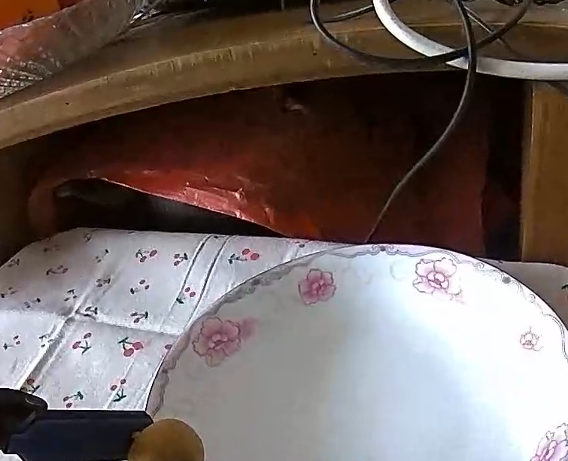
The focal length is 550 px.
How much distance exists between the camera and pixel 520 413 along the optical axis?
0.201m

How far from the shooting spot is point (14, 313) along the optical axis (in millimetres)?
361

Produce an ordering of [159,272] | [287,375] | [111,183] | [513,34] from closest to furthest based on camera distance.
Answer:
[513,34], [287,375], [159,272], [111,183]

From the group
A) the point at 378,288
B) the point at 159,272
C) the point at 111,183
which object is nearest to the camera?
the point at 378,288

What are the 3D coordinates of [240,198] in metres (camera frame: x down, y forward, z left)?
(-0.021, 0.356, 0.028)

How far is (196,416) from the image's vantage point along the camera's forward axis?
235mm

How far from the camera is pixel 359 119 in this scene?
40.6 centimetres

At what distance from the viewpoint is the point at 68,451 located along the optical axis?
0.546ft

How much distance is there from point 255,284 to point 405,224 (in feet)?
0.499

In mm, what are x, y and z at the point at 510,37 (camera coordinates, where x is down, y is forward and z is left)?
(-93, 228, -97)

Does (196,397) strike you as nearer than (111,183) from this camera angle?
Yes

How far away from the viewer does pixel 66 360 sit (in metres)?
0.310

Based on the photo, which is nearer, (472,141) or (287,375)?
(287,375)

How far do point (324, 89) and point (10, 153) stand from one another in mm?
258

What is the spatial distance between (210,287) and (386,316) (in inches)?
4.41

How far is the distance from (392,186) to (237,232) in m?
0.115

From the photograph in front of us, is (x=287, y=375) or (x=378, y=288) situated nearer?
(x=287, y=375)

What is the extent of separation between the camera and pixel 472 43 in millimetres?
212

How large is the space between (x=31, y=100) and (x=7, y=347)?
0.158 metres

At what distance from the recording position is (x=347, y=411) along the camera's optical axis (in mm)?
233

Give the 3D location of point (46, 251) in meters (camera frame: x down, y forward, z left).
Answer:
(0.009, 0.422, 0.191)

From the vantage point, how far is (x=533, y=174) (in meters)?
0.263

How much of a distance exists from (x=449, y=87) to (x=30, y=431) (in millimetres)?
426
